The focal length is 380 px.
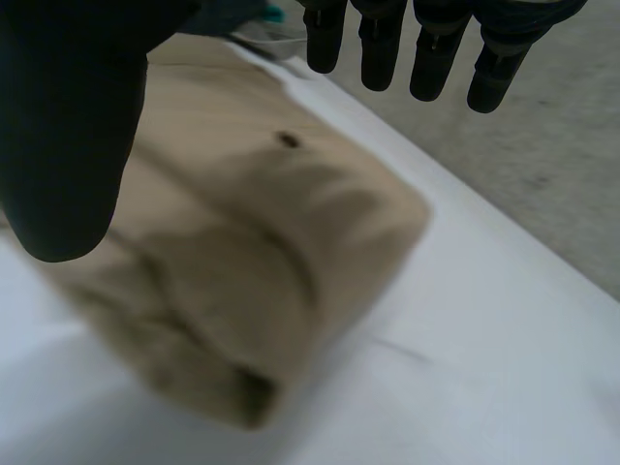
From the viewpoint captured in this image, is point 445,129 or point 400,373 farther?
point 445,129

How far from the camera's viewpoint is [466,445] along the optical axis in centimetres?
19.4

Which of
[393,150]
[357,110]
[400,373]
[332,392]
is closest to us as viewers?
[332,392]

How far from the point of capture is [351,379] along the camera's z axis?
0.627 feet

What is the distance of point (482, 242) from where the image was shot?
457 millimetres

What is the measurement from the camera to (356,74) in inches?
29.92

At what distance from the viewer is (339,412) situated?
17.3cm

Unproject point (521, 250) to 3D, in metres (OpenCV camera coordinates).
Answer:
(0.294, 0.029, 0.519)

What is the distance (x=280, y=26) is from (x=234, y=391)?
64.8cm

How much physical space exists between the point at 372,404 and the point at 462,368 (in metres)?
0.088

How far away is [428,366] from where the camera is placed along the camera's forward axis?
22.8 centimetres

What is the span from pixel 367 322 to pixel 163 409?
0.429ft

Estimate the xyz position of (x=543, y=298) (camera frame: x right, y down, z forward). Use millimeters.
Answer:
(257, 75, 410)

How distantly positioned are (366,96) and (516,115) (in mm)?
275

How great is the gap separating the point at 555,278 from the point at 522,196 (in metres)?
0.176

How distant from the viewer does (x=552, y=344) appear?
1.094 feet

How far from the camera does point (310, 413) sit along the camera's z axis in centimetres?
16.5

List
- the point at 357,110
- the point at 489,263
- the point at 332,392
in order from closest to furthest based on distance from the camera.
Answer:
1. the point at 332,392
2. the point at 489,263
3. the point at 357,110

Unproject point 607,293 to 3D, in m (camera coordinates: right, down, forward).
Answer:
(0.461, 0.097, 0.578)

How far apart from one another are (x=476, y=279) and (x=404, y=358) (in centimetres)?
17.4

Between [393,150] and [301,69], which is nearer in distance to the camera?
[393,150]

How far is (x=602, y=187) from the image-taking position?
1.840ft

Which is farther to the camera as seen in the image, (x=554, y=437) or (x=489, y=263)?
(x=489, y=263)
